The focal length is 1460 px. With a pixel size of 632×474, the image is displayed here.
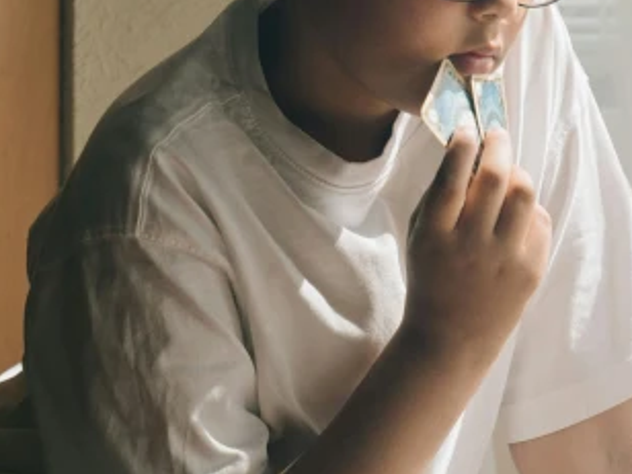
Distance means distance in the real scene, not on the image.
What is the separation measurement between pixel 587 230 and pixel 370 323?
22cm

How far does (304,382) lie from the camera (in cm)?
106

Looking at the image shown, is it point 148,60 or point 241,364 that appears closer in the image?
point 241,364

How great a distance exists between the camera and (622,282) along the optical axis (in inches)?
46.6

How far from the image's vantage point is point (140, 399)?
94cm

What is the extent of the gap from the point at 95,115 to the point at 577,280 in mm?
605

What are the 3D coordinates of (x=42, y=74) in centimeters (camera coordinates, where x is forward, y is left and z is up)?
(153, 29, 17)

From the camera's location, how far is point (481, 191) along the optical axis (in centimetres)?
99

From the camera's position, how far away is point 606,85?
5.36 ft

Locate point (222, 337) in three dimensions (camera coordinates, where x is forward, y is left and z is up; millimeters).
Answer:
(985, 63, -67)

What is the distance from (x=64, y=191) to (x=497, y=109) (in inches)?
12.4

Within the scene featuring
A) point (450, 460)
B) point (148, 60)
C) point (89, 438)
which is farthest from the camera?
point (148, 60)

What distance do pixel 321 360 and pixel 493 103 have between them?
0.22 metres

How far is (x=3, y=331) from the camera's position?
1536 millimetres

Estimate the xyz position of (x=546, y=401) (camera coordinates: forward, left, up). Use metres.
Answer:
(1.18, -0.18, -0.13)

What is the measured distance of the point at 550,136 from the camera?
1.18m

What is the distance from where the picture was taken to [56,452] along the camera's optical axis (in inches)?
37.6

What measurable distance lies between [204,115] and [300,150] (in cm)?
7

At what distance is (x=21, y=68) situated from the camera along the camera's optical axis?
1511 millimetres

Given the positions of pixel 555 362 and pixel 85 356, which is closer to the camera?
pixel 85 356

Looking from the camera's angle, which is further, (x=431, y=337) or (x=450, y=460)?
(x=450, y=460)

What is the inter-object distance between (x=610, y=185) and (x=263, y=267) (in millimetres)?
332

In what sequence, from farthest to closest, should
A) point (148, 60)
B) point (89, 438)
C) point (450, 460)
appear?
1. point (148, 60)
2. point (450, 460)
3. point (89, 438)
